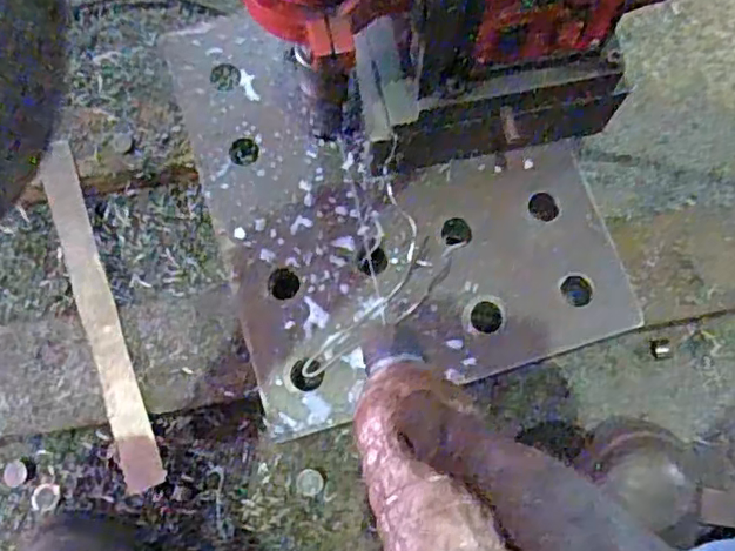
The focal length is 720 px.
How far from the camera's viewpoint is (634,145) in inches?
28.25

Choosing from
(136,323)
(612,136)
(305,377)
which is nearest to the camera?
(305,377)

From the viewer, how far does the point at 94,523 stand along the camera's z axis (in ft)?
1.950

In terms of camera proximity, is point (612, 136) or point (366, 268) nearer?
point (366, 268)

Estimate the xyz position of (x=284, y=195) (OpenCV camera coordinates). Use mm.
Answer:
(-68, -66, 594)

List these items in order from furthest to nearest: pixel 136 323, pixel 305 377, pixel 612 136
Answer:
pixel 612 136 → pixel 136 323 → pixel 305 377

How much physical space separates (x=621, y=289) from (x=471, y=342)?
130mm

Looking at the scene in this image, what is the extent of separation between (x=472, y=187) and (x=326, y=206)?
0.121m

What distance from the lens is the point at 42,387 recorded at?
59.9cm

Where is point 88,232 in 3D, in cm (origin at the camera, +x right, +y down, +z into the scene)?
(-24.2, -3.8, 62.3)

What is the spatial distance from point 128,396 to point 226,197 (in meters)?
0.185

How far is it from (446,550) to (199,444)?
366 mm

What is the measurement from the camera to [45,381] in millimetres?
601

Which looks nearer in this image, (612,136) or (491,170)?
(491,170)

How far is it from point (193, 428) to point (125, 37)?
399mm

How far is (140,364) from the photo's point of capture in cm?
60.7

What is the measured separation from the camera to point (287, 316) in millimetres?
568

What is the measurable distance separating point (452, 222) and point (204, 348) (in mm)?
233

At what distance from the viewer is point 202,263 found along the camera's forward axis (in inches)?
26.39

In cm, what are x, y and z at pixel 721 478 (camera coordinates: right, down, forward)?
(30.5, 17.5, 62.5)

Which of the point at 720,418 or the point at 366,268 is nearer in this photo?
the point at 366,268

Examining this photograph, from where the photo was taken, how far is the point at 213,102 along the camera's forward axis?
613 mm

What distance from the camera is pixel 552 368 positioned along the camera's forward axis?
2.143ft
